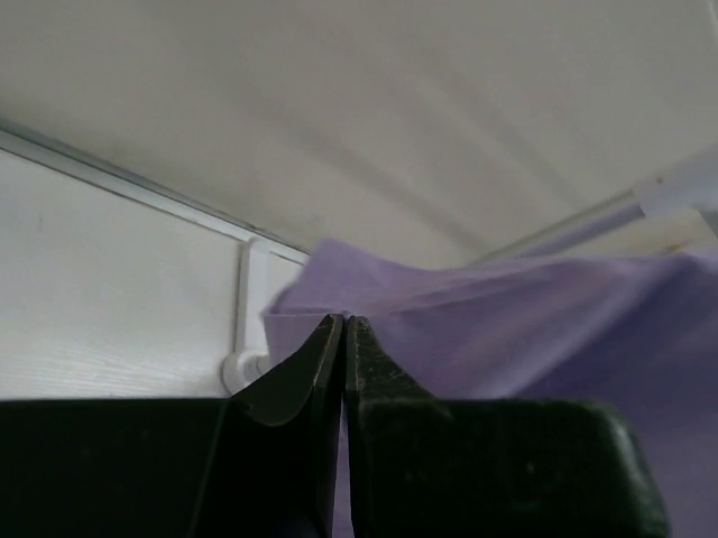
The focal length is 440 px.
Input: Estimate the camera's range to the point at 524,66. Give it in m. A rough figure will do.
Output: 0.46 m
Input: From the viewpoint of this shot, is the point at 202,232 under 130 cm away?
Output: Yes
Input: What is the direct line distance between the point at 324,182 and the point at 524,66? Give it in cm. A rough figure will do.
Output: 27 cm
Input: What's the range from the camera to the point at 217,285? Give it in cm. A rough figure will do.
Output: 56 cm
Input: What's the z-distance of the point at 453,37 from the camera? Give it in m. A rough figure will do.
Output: 0.43 m
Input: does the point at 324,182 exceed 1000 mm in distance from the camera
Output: No
